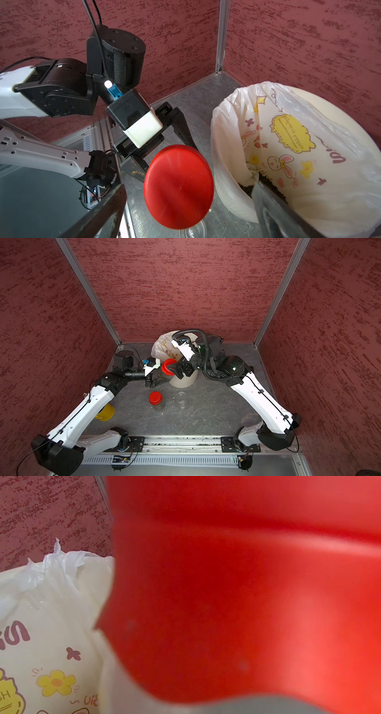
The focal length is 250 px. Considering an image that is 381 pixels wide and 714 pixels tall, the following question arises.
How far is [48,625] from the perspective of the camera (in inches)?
12.46

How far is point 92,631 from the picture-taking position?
31.9 cm

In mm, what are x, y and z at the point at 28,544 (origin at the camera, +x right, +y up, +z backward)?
(-328, 92, -621)

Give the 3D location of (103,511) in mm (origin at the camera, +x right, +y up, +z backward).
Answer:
(-239, 219, -826)

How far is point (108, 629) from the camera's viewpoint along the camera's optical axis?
0.072 m

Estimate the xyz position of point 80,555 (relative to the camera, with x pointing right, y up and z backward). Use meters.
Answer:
(-0.105, 0.034, -0.282)

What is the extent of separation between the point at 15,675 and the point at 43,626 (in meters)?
0.054

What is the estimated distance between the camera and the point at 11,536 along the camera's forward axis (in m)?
0.591

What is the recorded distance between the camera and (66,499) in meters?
0.714

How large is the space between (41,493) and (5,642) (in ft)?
1.487

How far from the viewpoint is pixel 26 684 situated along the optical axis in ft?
1.011

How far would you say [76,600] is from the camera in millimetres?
295

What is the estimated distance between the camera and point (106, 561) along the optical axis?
0.900ft

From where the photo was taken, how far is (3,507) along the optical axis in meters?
0.581

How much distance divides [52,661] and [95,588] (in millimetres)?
108
